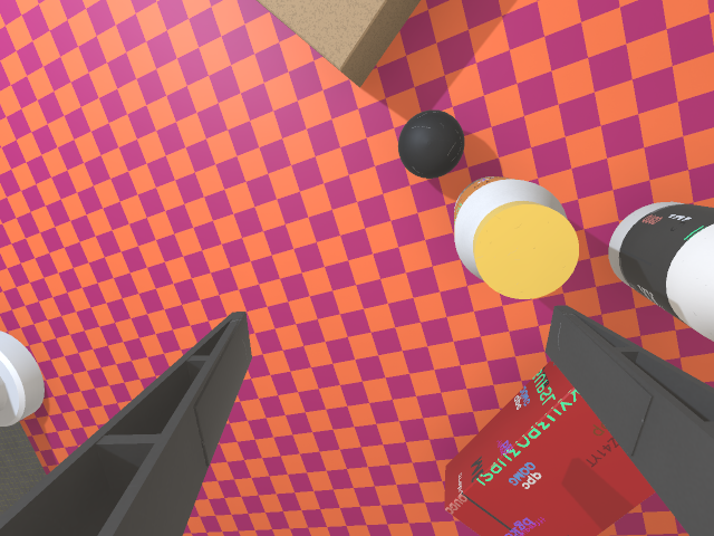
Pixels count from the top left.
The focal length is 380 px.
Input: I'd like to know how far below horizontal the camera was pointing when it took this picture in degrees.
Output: 70 deg.
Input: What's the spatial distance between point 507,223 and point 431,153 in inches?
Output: 3.5 in.
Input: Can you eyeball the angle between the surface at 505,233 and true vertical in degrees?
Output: 90 deg.
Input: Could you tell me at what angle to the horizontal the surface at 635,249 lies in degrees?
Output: 90 deg.
